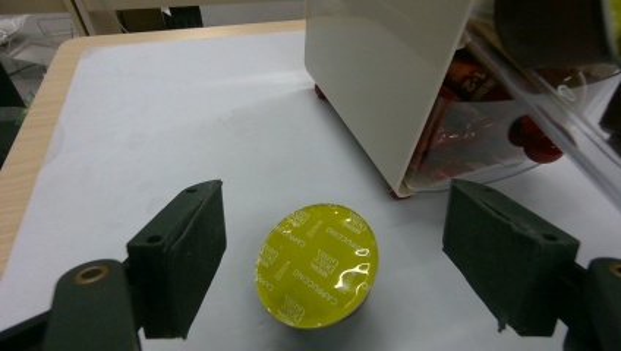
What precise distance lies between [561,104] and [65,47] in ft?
1.578

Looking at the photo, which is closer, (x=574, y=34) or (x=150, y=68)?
(x=574, y=34)

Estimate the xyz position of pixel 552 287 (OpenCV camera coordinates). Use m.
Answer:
(0.052, 0.024, 0.067)

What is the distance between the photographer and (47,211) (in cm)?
18.1

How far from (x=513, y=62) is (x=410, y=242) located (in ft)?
0.339

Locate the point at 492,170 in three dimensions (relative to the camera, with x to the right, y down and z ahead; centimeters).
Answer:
(10.7, -0.3, 18.6)

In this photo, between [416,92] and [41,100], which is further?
[41,100]

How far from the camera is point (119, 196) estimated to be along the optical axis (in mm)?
192

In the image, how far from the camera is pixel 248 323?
14.3 cm

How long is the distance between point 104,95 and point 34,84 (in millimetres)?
1737

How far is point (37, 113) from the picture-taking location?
0.280 meters

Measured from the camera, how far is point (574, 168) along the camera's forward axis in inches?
9.11

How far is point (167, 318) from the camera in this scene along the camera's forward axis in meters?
0.069

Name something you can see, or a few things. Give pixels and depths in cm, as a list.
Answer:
- table (169, 125): 24.3 cm

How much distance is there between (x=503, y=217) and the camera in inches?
3.04

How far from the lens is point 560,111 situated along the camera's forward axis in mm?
101

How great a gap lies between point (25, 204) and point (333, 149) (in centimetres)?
20.4

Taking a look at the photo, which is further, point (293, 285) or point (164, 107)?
point (164, 107)
